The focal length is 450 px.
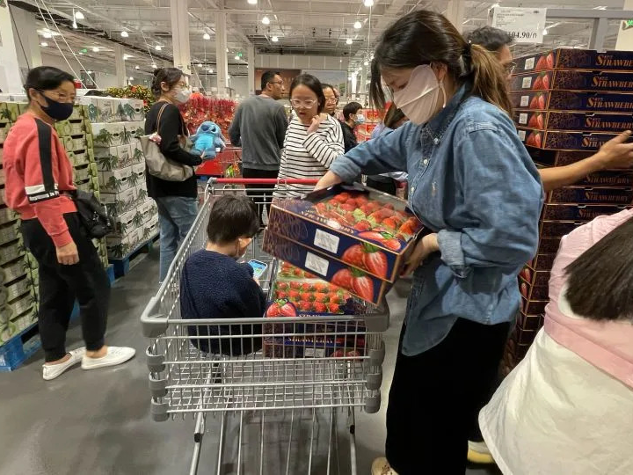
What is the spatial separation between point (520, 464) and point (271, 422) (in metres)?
1.68

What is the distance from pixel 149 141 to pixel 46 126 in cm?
97

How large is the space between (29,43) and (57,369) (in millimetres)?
13748

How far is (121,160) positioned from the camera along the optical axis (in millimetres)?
4421

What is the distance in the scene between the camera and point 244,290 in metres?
1.66

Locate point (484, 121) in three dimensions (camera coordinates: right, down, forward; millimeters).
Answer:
(423, -290, 1127)

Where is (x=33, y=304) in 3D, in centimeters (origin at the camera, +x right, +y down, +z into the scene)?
(-198, 47, 322)

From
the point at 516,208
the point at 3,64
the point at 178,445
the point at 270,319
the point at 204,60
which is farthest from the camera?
the point at 204,60

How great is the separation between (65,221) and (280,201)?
1.83 meters

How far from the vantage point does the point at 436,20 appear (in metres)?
1.16

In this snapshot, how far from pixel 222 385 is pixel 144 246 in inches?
168

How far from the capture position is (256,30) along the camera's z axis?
61.1ft

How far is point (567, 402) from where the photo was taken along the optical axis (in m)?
0.95

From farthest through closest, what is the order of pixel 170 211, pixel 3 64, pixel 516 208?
pixel 3 64 > pixel 170 211 > pixel 516 208

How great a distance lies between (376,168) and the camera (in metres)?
1.68

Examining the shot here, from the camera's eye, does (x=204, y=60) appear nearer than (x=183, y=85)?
No

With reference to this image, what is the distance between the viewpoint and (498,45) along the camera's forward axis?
78.4 inches

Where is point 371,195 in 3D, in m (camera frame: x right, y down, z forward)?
(0.19, -0.15, 1.57)

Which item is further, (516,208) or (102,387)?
(102,387)

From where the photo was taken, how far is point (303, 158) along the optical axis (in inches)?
127

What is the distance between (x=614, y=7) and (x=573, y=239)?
1414 centimetres

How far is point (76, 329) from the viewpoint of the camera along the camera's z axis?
353 centimetres
